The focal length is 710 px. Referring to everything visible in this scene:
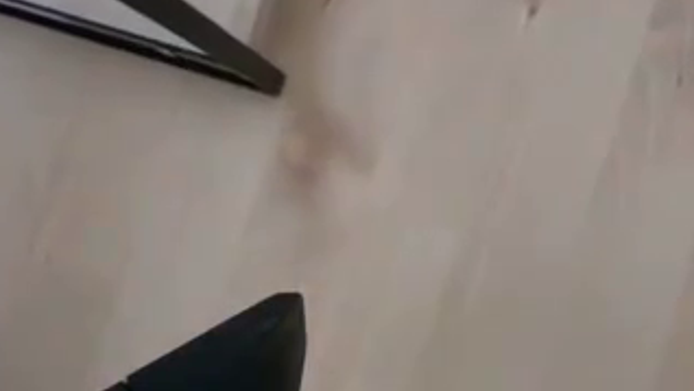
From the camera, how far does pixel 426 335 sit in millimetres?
299

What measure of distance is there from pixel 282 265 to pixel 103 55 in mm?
130

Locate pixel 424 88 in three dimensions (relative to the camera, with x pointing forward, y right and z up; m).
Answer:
(0.309, 0.035, 0.047)

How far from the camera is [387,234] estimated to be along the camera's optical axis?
1.006ft

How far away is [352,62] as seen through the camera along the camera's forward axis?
1.042 ft

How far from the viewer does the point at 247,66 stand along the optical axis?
28.4 centimetres

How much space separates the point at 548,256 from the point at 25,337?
0.238m

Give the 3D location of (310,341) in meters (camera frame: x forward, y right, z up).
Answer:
(0.309, -0.015, -0.063)

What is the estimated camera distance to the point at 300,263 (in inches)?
12.36

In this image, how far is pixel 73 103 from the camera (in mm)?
345

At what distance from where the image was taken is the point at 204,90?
0.332 meters

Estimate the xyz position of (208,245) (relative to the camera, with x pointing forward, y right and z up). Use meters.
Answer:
(0.324, -0.060, -0.022)

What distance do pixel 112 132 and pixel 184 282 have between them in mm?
78

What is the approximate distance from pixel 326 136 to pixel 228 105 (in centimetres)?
4.8

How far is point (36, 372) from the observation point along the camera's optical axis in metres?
0.335

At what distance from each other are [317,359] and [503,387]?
80 mm

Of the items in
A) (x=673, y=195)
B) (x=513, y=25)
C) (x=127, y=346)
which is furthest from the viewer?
(x=127, y=346)

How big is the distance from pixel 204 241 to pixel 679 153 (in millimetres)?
210

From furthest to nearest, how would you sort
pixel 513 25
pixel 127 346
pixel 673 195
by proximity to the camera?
pixel 127 346, pixel 513 25, pixel 673 195

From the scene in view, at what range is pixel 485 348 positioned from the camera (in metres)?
0.293

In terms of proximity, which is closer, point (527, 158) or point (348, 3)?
point (527, 158)

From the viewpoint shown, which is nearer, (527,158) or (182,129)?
(527,158)

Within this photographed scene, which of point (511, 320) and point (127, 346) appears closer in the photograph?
point (511, 320)
